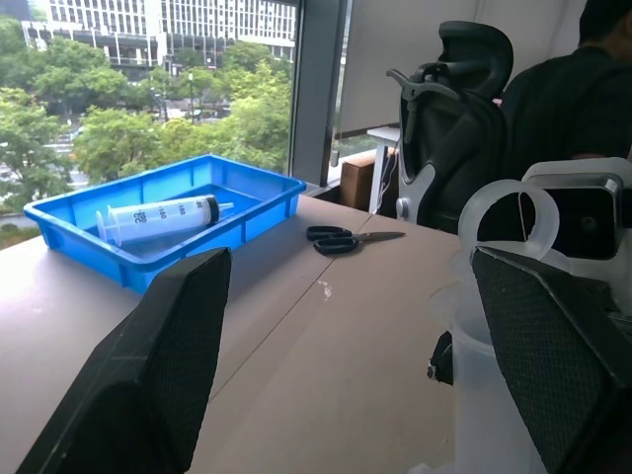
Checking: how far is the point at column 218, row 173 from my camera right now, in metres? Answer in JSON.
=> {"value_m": 0.697}
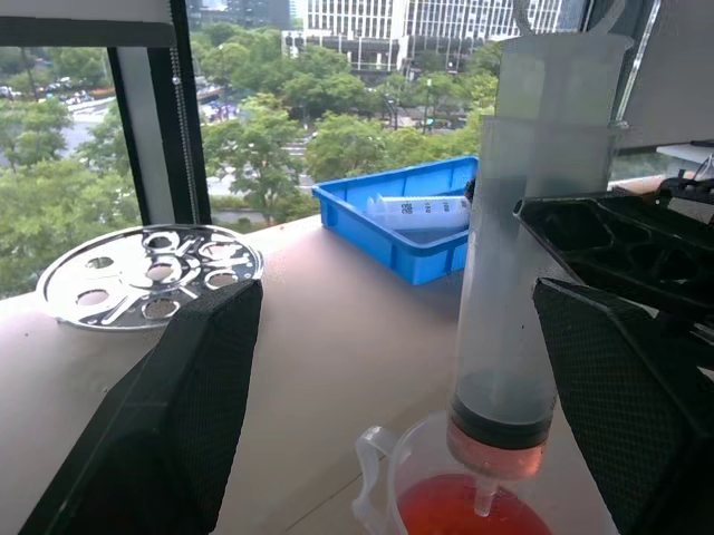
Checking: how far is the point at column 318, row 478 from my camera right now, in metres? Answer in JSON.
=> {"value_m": 0.281}
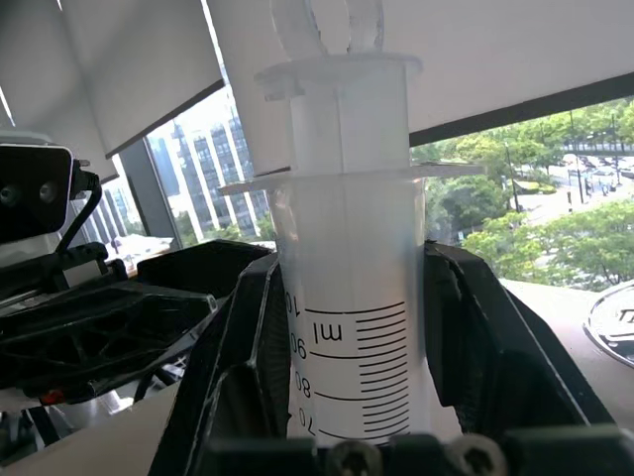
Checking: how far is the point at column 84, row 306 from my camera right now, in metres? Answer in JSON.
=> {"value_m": 0.109}
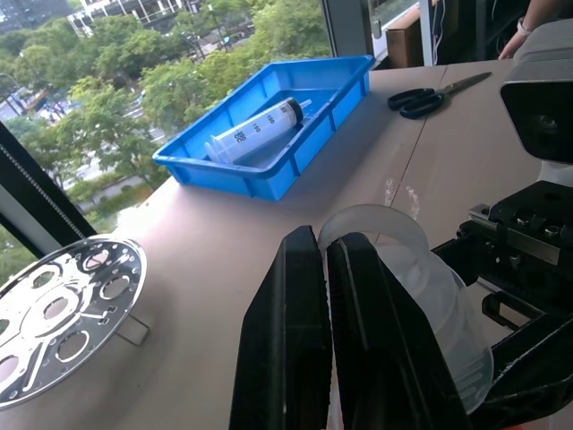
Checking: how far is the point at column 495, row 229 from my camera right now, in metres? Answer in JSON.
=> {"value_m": 0.134}
